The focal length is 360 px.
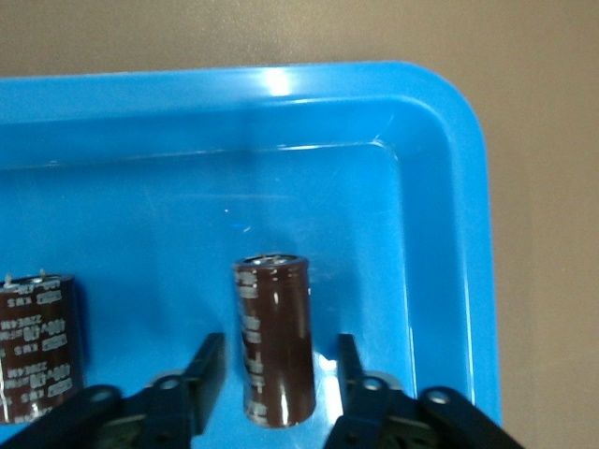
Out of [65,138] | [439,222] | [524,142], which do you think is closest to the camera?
[65,138]

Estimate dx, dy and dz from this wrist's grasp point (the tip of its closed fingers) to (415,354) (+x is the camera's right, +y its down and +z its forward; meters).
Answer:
(0.064, -0.002, 0.007)

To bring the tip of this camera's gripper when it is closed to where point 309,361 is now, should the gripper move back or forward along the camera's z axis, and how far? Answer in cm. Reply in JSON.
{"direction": "back", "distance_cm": 2.7}

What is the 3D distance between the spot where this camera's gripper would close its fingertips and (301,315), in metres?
0.044

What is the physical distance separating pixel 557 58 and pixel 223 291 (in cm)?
19.3

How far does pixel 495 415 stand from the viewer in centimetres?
14.6

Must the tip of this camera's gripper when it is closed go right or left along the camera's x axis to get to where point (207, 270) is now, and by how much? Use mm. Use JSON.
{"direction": "left", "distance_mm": 30}

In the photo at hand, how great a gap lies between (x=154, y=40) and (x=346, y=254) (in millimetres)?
122

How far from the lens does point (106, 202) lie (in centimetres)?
14.8

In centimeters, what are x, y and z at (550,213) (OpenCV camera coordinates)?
(12.3, -0.7, 17.9)

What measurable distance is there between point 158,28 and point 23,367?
0.138 meters

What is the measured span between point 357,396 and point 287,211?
0.079m

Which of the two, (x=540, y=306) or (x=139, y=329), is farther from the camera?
(x=540, y=306)

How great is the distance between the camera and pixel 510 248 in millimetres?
177

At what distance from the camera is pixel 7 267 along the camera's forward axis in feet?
0.473

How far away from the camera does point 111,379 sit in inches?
5.99

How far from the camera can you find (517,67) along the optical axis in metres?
0.172

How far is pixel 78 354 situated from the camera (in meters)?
0.136

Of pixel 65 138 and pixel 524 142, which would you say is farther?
pixel 524 142

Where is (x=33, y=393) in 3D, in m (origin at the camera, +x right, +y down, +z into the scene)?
(-0.092, 0.056, 0.122)

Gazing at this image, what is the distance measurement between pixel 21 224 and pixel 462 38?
0.208m

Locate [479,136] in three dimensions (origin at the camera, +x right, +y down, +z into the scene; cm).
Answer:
(6.8, -3.5, 13.7)

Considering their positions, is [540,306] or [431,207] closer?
[431,207]

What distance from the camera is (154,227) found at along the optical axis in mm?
151

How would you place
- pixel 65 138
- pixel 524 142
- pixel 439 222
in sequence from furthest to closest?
pixel 524 142, pixel 439 222, pixel 65 138

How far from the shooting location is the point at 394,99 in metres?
0.132

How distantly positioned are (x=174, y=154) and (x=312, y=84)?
2.53 inches
